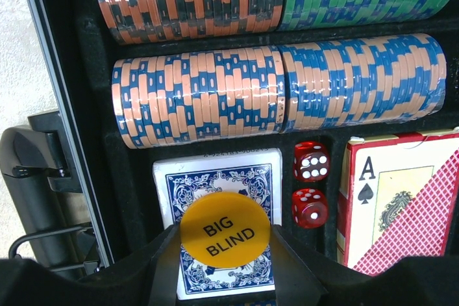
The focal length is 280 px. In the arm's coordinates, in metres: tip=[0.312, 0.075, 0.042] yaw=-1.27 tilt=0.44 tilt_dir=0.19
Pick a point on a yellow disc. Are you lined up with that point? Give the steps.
Yellow disc: at (224, 223)
Spot straight below the gripper: (226, 228)
Offset right in the image: about -0.001 m
Offset up in the image: about 0.003 m
Image right, in the arm's axes = (cos(yaw), sin(yaw)) = (cos(-1.27), sin(-1.27)) = (0.296, -0.955)
Image up, in the arm's axes = (-sin(yaw), cos(yaw)) = (0.955, 0.296)
Move = offset right * image right + offset up * image up = -0.001 * (0.296, -0.955) + 0.003 * (0.955, 0.296) = (0.003, 0.002) m
Target = tip + move = (0.312, 0.075) + (0.003, 0.002) = (0.315, 0.077) m
Length of the move = sqrt(0.003^2 + 0.002^2) = 0.004 m
Lined up (within 0.02 m)? 0.004 < 0.02, so yes
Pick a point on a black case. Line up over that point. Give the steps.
Black case: at (81, 50)
Spot straight below the gripper: (226, 228)
Offset right in the image: about -0.055 m
Offset up in the image: about 0.086 m
Image right, in the arm's axes = (cos(yaw), sin(yaw)) = (cos(-1.27), sin(-1.27)) = (0.296, -0.955)
Image up, in the arm's axes = (-sin(yaw), cos(yaw)) = (0.955, 0.296)
Move = offset right * image right + offset up * image up = -0.055 * (0.296, -0.955) + 0.086 * (0.955, 0.296) = (0.066, 0.078) m
Target = tip + move = (0.312, 0.075) + (0.066, 0.078) = (0.378, 0.153) m
Length of the move = sqrt(0.066^2 + 0.078^2) = 0.102 m
Lined up already (within 0.02 m)? 0.102 >= 0.02, so no
